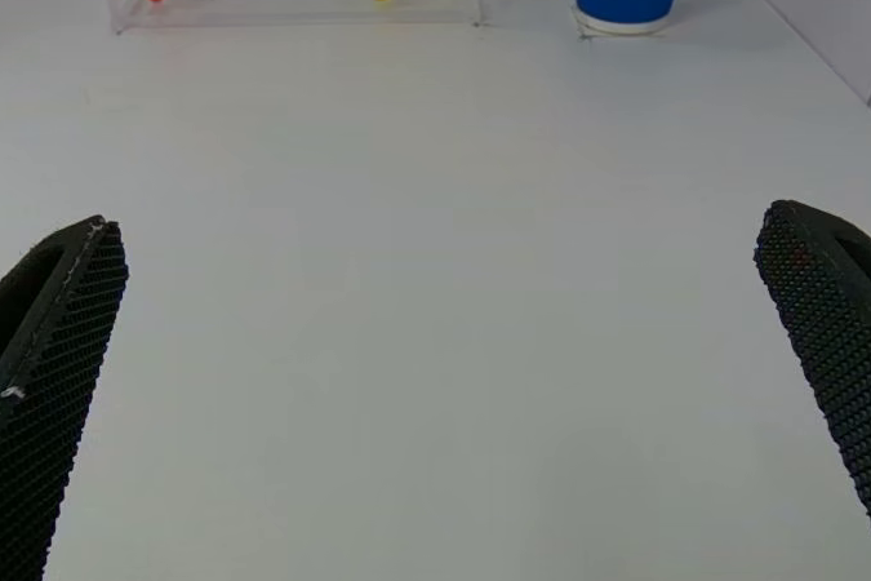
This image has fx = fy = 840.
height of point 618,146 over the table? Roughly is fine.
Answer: roughly 0 cm
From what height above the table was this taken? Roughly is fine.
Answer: roughly 21 cm
